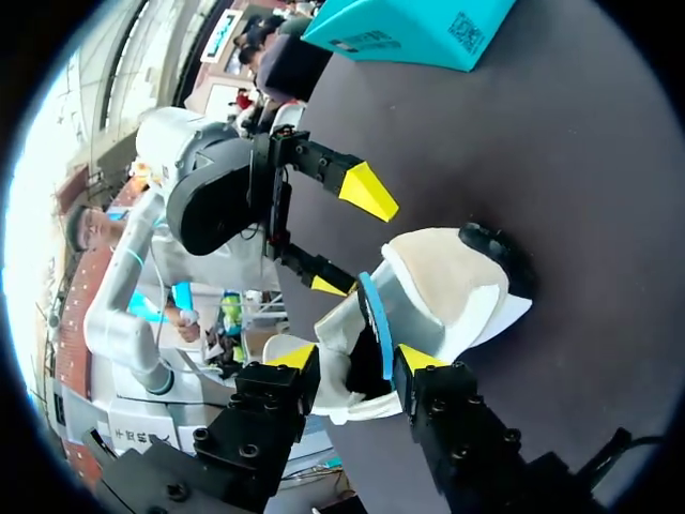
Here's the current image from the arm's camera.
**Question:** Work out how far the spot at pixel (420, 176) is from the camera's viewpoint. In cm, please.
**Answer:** Looks like 24 cm.

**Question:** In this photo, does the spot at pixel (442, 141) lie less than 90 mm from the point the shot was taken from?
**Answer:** No.

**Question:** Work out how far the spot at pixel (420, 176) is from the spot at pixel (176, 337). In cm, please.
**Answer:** About 285 cm, straight-line.

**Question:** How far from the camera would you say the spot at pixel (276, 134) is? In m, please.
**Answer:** About 0.13 m from the camera.

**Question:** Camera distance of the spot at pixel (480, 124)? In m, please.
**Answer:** About 0.17 m.

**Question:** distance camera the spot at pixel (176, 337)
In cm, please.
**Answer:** About 185 cm.

